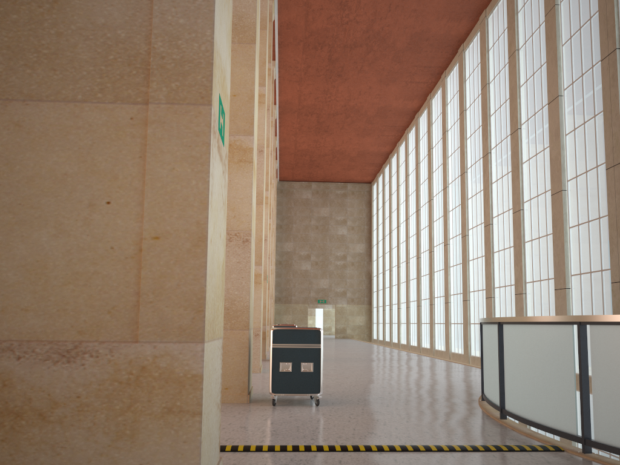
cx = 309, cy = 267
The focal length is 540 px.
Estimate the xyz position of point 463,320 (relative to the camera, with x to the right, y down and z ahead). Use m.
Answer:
(8.34, 2.88, 29.13)

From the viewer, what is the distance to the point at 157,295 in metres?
4.51

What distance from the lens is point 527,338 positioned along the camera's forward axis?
8.23 m

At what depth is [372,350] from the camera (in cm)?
3344

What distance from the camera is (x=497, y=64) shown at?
1003 inches

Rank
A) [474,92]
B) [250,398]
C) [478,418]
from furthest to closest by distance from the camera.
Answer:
1. [474,92]
2. [250,398]
3. [478,418]

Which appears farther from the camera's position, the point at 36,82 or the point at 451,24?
the point at 451,24

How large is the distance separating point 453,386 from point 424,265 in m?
24.3

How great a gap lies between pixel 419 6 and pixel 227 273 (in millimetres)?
21520

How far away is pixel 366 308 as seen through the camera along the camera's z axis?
5881 cm

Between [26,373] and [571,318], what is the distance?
20.9ft

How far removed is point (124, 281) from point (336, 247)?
55.0m

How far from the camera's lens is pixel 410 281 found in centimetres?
4182

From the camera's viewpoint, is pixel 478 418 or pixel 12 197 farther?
pixel 478 418

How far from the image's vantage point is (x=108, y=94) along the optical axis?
4692 millimetres

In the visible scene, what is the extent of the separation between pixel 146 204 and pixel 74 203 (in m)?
0.62

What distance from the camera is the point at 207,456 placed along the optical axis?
4825 millimetres

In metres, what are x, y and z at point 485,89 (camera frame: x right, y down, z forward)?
(8.69, -8.81, 26.47)

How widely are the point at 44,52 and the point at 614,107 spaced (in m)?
16.5

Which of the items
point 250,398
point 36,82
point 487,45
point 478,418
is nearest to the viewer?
point 36,82

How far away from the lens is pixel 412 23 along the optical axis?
1106 inches

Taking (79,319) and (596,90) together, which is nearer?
(79,319)

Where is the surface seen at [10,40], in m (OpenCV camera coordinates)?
(-2.62, -1.99, 4.69)
